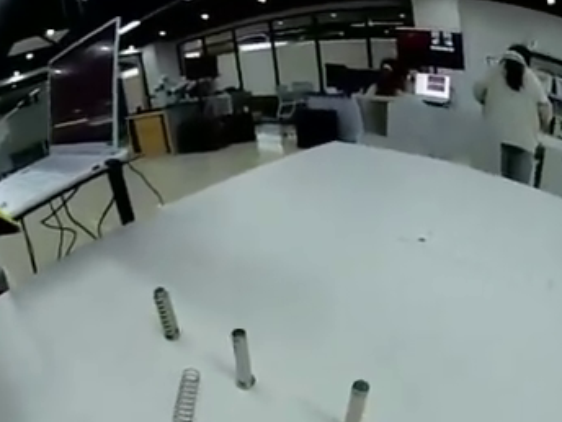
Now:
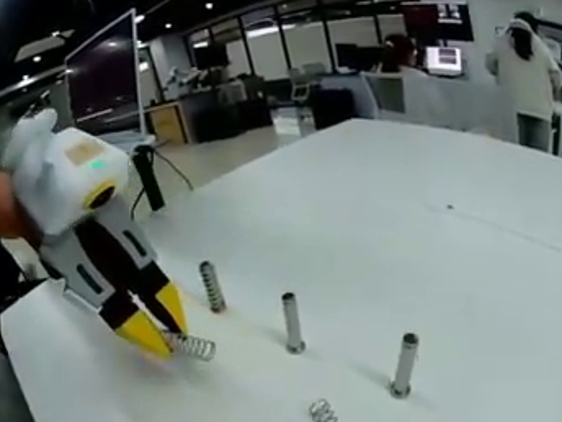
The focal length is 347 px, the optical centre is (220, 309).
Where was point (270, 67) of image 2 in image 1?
[258, 83]
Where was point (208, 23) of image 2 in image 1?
[202, 34]
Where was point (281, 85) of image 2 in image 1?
[268, 101]
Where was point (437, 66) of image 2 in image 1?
[425, 92]
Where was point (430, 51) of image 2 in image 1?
[419, 77]
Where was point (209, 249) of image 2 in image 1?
[169, 271]
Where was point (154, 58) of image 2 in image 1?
[145, 64]
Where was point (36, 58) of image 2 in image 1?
[29, 54]
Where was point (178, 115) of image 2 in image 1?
[163, 124]
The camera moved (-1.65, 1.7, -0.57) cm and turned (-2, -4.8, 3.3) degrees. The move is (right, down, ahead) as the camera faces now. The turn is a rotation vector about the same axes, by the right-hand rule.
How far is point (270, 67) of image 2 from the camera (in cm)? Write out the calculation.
Same point in image 1: (258, 83)
Lens distortion: too large to triangulate
Depth ~ 461.8 cm
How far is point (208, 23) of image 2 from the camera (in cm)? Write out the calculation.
Same point in image 1: (202, 34)
Lens distortion: too large to triangulate
Depth ~ 443.8 cm
